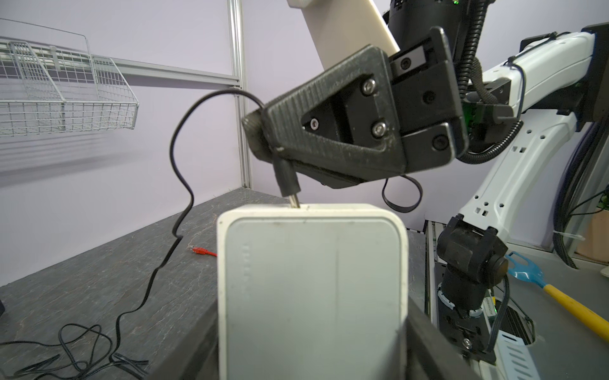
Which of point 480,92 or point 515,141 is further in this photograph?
point 515,141

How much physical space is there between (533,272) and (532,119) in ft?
0.97

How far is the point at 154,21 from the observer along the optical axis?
1.839 ft

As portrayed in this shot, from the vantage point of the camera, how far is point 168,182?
672mm

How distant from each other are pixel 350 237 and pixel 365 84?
0.249 ft

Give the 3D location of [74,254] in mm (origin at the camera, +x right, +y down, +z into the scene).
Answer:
(-543, 146, 497)

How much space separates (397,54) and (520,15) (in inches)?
24.68

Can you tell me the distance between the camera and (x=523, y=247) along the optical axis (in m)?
0.55

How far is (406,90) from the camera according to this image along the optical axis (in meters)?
0.12

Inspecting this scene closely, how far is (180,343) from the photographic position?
6.7cm

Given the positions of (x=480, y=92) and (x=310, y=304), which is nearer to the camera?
(x=310, y=304)

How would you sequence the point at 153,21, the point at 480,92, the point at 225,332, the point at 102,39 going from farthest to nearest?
the point at 153,21 > the point at 102,39 > the point at 480,92 > the point at 225,332

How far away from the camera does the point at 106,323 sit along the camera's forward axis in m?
0.34

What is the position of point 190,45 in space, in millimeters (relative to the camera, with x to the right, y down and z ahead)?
(-363, -407, 657)

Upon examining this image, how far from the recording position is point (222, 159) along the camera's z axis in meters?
0.85

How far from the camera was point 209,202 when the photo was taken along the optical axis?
2.496 feet

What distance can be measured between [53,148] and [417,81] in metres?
0.69
